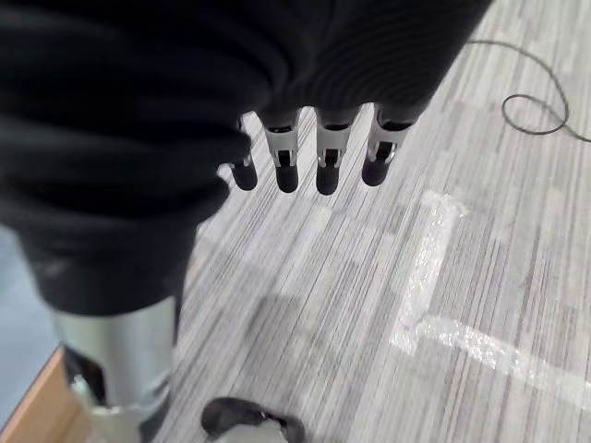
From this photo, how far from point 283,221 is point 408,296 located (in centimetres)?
31.6

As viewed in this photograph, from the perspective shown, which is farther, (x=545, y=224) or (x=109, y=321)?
(x=545, y=224)

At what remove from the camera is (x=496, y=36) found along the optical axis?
902 millimetres

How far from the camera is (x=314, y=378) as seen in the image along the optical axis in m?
0.576

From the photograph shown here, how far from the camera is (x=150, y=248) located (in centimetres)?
5.8

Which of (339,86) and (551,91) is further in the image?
(551,91)

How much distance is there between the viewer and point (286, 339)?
0.602 m

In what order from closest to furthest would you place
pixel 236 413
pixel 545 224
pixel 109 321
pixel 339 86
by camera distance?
pixel 109 321 → pixel 339 86 → pixel 236 413 → pixel 545 224

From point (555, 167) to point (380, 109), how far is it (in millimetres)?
890

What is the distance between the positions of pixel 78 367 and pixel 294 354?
579 mm

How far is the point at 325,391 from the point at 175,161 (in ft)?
2.000

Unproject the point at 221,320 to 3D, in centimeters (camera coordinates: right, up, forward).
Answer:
(-12.3, -17.5, 61.9)

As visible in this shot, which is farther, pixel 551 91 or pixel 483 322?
pixel 551 91

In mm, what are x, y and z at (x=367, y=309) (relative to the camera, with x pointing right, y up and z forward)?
(185, -151, 614)

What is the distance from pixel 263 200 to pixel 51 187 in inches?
26.15

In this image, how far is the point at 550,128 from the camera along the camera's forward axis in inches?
30.30

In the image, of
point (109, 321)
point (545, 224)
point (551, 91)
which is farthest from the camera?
point (551, 91)

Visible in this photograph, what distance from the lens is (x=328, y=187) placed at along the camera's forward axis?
20.0 cm

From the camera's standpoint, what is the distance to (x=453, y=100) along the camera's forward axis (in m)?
0.800

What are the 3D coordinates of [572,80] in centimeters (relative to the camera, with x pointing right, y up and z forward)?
(85.2, 45.6, 83.3)

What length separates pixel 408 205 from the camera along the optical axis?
2.251ft

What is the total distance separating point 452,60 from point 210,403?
63.2 cm

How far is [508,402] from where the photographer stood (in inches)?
21.48
